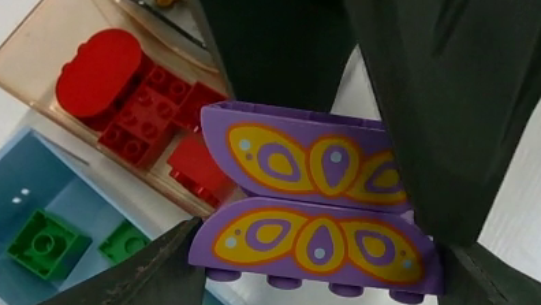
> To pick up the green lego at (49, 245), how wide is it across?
approximately 3.7 cm
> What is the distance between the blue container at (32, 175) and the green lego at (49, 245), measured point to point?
approximately 4.8 cm
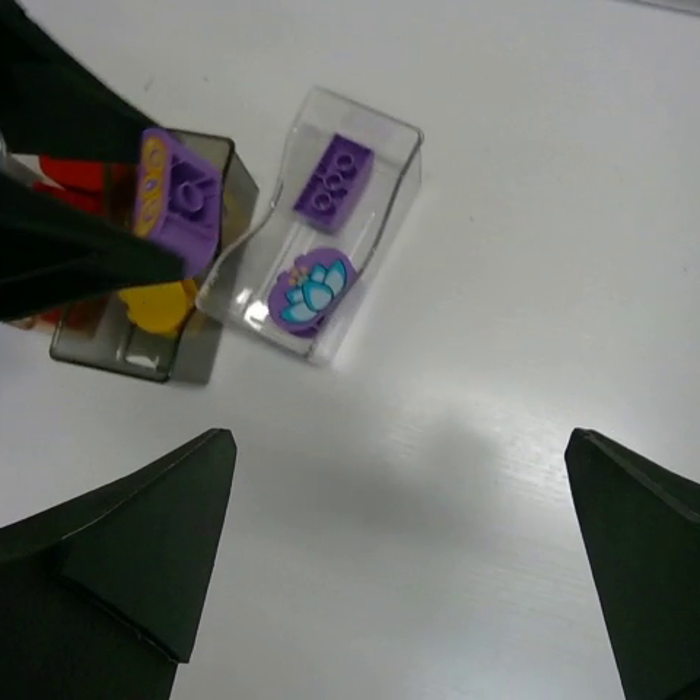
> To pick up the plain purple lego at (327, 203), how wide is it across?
approximately 3.5 cm
